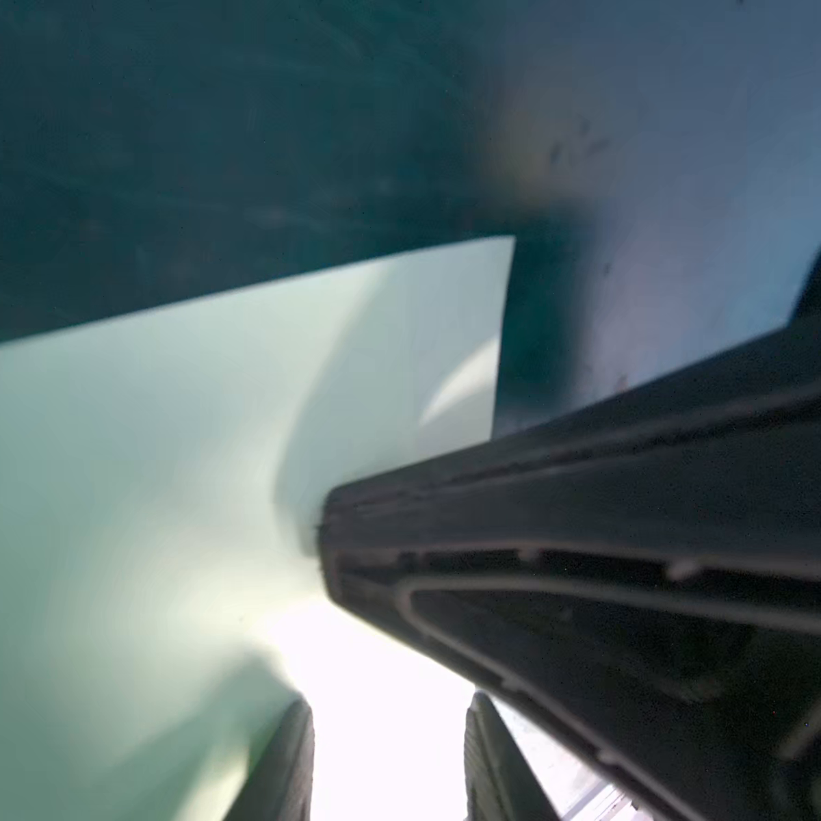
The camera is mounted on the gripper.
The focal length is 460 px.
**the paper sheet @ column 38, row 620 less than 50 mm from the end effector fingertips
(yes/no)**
No.

